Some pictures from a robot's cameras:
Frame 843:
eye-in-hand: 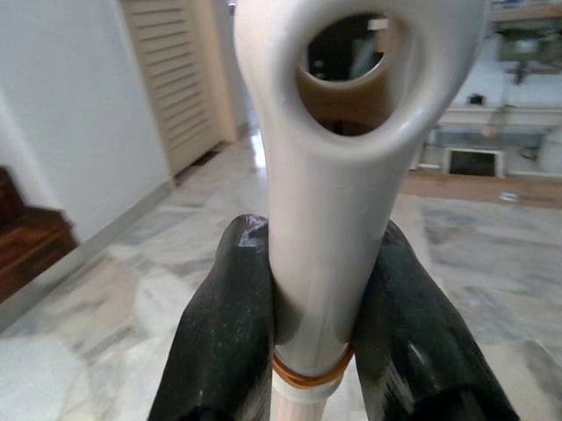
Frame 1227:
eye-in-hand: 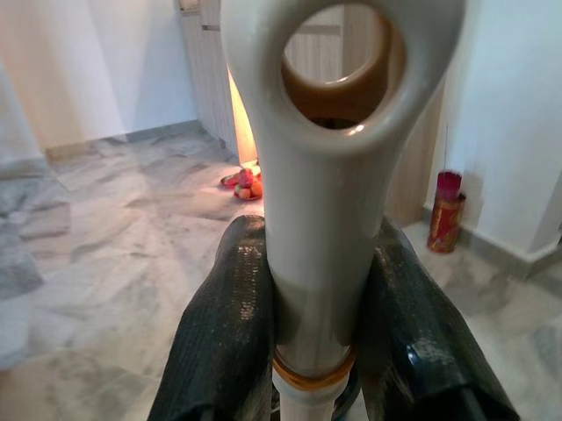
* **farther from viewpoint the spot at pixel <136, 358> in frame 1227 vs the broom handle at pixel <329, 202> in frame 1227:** The spot at pixel <136, 358> in frame 1227
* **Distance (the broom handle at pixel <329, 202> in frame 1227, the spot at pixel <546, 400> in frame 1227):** 110 cm
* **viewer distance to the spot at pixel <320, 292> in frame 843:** 7 cm
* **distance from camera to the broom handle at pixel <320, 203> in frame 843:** 6 cm
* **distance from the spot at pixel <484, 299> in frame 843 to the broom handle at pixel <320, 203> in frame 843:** 115 cm
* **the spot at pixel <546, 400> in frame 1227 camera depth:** 85 cm
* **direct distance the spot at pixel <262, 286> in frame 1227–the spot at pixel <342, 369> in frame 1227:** 4 cm
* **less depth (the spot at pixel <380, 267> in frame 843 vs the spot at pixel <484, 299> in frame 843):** The spot at pixel <380, 267> in frame 843
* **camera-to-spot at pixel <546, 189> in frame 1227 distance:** 101 cm
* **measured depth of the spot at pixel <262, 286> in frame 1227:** 6 cm
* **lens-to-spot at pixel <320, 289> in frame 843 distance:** 7 cm
